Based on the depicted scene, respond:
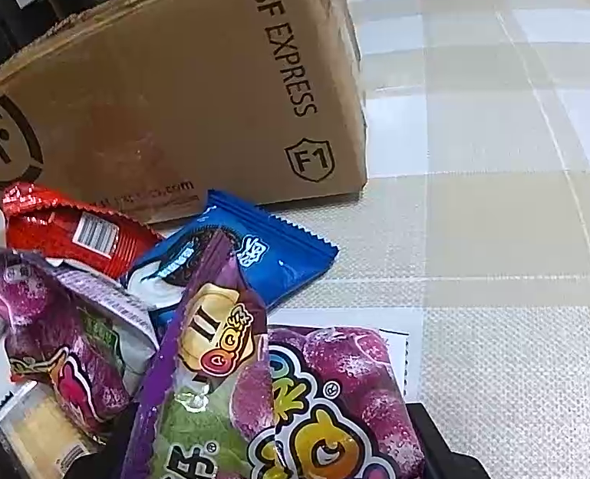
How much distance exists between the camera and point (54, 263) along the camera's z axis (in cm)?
14.3

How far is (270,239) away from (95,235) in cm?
7.2

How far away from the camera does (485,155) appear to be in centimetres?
19.7

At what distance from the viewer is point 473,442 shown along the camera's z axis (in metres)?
0.11

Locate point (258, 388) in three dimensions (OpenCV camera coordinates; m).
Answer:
(-0.008, 0.033, 0.099)

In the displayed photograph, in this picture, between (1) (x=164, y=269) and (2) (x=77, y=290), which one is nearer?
(2) (x=77, y=290)

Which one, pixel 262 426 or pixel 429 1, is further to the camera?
pixel 429 1

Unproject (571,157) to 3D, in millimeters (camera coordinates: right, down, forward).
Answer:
(122, -40, 181)

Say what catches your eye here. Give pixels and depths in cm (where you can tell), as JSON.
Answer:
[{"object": "purple gummy bag", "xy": [301, 456], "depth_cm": 8.9}, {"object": "box", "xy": [175, 89], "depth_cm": 16.3}, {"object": "blue biscuit bag", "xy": [253, 256], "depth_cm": 16.9}, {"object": "clear cracker pack", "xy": [30, 441]}]

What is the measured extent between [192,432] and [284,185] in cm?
11.9

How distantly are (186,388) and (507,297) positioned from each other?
0.347 feet

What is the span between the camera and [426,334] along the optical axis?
0.469ft

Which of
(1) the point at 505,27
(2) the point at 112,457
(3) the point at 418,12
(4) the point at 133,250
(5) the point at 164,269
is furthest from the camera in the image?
(3) the point at 418,12

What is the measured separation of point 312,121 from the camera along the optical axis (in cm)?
16.7

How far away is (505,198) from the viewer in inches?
6.90

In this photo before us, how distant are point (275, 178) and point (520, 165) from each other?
106mm

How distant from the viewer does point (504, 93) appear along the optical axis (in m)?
0.23

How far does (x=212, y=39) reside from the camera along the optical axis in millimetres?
148
